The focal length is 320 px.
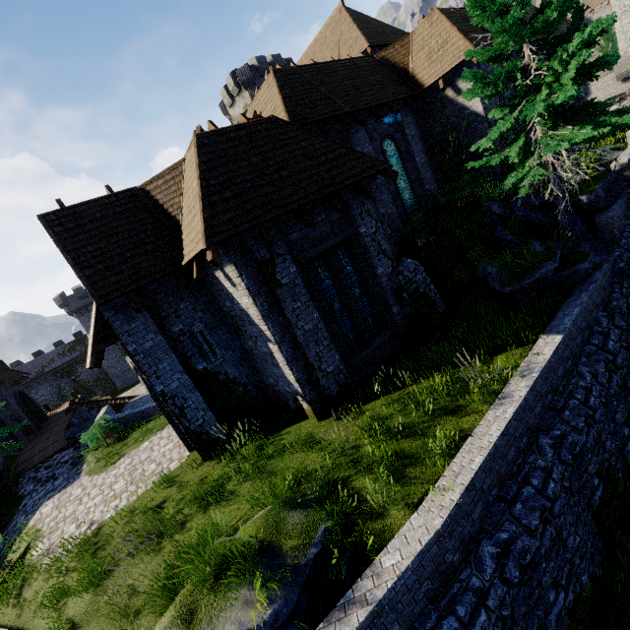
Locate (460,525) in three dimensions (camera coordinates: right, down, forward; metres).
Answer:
(2.58, 3.73, 5.59)

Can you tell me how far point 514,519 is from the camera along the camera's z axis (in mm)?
5969

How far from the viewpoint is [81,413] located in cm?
2492

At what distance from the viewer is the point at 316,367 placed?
364 inches

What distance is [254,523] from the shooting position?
6.43 metres

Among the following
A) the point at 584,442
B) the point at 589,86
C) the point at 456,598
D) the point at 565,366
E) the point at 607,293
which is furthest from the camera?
the point at 589,86

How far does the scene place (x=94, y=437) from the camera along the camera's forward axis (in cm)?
1623

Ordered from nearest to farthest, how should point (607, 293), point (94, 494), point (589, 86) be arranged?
1. point (607, 293)
2. point (94, 494)
3. point (589, 86)

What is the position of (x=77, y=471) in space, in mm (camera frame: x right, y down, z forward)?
(-11332, 7437, 15016)

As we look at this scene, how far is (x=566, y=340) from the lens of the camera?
329 inches

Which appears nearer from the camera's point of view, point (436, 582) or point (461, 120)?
point (436, 582)

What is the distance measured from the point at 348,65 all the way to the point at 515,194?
36.0 feet

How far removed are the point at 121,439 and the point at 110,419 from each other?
2.66m

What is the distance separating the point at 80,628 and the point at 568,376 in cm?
1331

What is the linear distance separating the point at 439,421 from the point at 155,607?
727 centimetres

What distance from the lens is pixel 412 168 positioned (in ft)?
55.0

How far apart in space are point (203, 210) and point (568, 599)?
11313 mm

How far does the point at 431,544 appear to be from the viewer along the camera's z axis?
17.1ft

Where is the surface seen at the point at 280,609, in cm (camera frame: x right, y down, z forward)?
(-54, 454, 486)

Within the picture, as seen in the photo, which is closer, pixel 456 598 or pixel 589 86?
pixel 456 598

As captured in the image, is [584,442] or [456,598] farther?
[584,442]

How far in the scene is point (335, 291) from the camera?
10109 mm

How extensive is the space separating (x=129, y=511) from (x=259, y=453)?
15.5 feet
